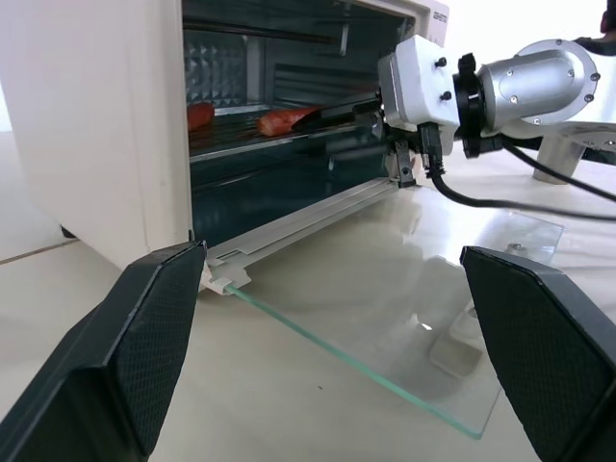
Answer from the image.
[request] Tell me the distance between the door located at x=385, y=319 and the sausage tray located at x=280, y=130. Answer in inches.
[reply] I'd say 7.6 in.
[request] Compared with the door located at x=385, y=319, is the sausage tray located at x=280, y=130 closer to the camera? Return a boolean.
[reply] False
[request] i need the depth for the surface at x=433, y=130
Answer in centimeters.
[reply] 24.3 cm or so.
